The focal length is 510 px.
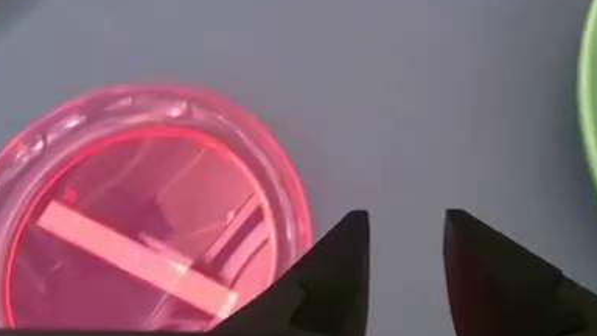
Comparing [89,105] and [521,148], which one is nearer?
[521,148]

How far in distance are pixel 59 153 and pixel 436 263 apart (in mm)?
180

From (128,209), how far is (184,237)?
1.19 inches

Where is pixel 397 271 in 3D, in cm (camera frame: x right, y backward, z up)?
(4.3, -21.5, -4.4)

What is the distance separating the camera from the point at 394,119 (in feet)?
0.766

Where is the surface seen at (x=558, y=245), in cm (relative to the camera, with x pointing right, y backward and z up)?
(11.2, -20.7, -3.3)

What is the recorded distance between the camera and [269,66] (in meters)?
0.251

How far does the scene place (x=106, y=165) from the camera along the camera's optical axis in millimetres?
247

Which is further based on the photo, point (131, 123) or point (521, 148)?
point (131, 123)

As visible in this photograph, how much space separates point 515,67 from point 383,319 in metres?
0.133

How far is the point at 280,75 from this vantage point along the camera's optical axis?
0.249m

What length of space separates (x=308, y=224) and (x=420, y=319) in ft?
0.203

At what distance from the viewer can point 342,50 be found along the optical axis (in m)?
0.247

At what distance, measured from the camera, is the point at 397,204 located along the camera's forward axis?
0.223 m

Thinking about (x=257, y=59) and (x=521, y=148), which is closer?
(x=521, y=148)

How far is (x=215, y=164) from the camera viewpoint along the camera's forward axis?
0.784ft

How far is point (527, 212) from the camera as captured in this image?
0.212 meters

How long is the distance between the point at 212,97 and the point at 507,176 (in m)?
0.144

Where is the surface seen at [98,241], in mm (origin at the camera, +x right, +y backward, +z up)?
(-88, -237, -32)

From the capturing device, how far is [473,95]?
231mm

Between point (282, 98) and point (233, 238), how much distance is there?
70 millimetres
